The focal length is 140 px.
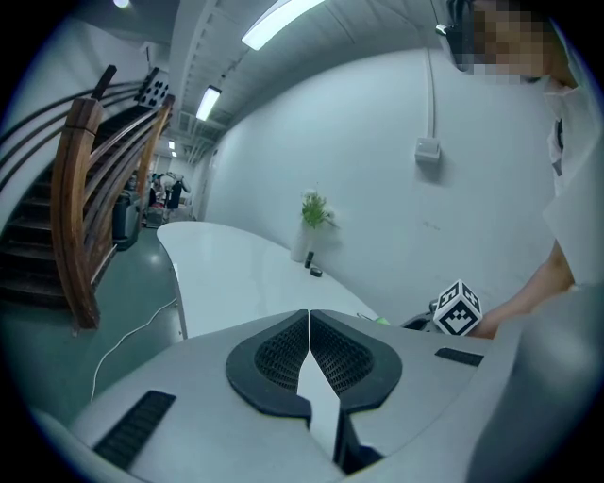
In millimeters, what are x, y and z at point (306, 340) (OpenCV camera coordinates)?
(0, 75, 96)

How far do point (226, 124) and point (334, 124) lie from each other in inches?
125.29

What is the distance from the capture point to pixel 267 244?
0.78m

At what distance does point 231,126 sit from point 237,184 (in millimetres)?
1812

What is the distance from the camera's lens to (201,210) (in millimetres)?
2725

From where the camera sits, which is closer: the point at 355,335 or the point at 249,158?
the point at 355,335

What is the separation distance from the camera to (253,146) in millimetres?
1288

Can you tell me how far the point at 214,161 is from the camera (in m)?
2.45

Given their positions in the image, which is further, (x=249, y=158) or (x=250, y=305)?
(x=249, y=158)

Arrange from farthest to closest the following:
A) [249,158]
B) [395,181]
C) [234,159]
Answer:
[234,159]
[249,158]
[395,181]

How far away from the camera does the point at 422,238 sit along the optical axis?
1.346 ft

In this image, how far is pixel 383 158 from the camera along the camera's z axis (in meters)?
0.50

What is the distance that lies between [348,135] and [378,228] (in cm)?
50.2

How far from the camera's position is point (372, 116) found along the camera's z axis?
0.53 meters

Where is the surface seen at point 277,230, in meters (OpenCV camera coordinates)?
(-0.184, -0.068, 0.905)

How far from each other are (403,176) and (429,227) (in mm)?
215

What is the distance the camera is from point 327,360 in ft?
0.26
